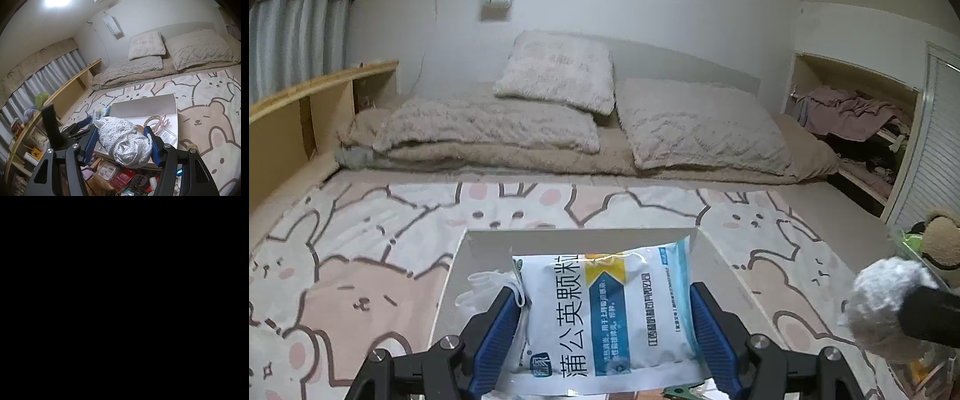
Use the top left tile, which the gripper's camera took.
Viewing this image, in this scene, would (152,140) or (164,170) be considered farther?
(152,140)

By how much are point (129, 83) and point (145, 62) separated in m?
0.252

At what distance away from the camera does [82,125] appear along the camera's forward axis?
24.5cm

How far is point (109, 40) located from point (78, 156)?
1.351 m

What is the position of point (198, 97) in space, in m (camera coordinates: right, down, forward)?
(0.403, -0.034, 0.363)

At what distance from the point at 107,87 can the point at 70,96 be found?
0.553 metres

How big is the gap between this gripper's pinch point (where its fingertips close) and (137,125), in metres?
0.319

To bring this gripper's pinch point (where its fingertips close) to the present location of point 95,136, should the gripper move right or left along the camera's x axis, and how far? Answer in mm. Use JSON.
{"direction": "left", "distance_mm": 30}

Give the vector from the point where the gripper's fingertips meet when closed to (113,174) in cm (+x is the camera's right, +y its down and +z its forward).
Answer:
(-3.0, 21.9, 13.8)

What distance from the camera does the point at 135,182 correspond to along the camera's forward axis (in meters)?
0.200

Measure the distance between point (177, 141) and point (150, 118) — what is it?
24.3cm

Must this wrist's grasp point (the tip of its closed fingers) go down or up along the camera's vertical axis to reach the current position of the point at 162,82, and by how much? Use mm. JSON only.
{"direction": "up", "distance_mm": 184}

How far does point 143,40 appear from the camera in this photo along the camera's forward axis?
0.767m

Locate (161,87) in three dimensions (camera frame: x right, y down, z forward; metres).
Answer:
(0.272, -0.109, 0.581)

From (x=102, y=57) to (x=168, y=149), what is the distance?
1.472 meters

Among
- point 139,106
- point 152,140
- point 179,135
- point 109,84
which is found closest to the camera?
point 152,140

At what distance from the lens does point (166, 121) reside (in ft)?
1.229

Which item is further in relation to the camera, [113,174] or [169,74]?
[169,74]

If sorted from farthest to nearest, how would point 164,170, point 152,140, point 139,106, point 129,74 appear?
point 129,74, point 139,106, point 152,140, point 164,170

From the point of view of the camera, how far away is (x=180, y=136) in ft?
0.954

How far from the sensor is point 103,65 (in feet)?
4.509

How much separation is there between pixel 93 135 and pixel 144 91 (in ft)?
1.957

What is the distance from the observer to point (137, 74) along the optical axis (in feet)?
2.630

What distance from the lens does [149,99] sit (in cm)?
38.4

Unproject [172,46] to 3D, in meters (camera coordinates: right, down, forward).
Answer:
(0.487, -0.537, 0.659)

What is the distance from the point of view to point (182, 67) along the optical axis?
1.896 feet

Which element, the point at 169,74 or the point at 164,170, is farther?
the point at 169,74
